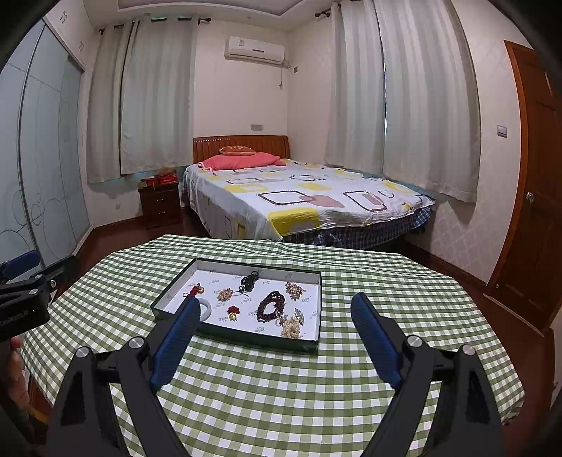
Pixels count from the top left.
What's the camera depth reading for pixel (443,294)? (in mm) Answer in JSON. Answer: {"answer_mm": 439}
What's the camera depth reading for pixel (249,219)? (in mm) Answer in JSON. Answer: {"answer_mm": 883}
What's the camera depth reading for pixel (252,232)? (in mm) Answer in JSON. Answer: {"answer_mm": 875}
